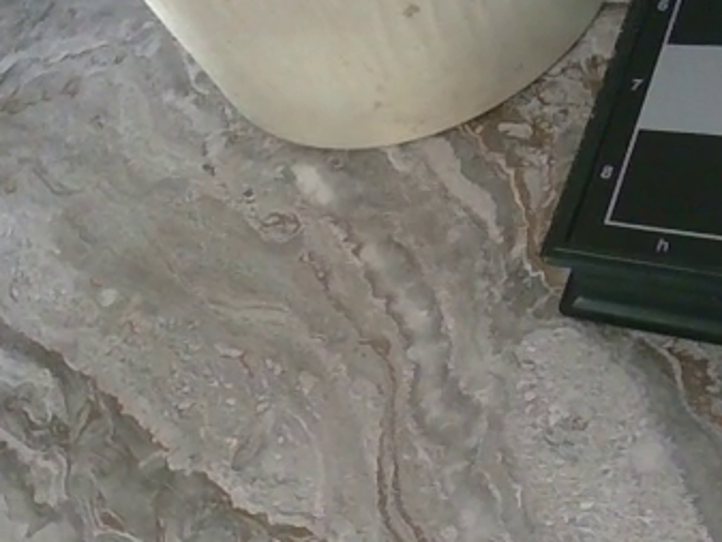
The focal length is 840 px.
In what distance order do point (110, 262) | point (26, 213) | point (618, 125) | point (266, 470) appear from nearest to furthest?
point (618, 125) < point (266, 470) < point (110, 262) < point (26, 213)

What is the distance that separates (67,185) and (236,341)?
0.542 ft

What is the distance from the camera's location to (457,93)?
36.3cm

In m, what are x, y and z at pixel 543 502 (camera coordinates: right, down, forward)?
(0.062, 0.079, 0.280)

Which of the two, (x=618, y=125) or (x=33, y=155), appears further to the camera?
(x=33, y=155)

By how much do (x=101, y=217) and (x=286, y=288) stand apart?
0.13 m

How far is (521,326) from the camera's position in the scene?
0.32 metres

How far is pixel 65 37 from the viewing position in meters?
0.54

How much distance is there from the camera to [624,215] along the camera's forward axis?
27.9 centimetres

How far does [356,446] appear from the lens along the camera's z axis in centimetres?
31.7

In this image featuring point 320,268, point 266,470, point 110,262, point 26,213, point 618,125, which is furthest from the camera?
point 26,213

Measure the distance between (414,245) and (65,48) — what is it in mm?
302

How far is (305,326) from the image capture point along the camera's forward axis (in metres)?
0.36

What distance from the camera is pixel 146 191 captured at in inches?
17.27

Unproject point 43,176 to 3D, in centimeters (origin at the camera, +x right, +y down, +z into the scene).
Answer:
(-17.7, -5.2, 47.7)

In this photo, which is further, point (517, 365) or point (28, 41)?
point (28, 41)

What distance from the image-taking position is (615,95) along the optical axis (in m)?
0.31

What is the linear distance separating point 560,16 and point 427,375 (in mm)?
164

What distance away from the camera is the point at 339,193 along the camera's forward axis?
388mm

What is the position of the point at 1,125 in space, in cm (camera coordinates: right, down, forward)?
(-21.8, -8.8, 52.0)

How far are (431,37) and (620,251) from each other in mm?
119

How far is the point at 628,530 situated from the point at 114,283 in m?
0.27

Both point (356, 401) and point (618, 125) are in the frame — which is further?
point (356, 401)
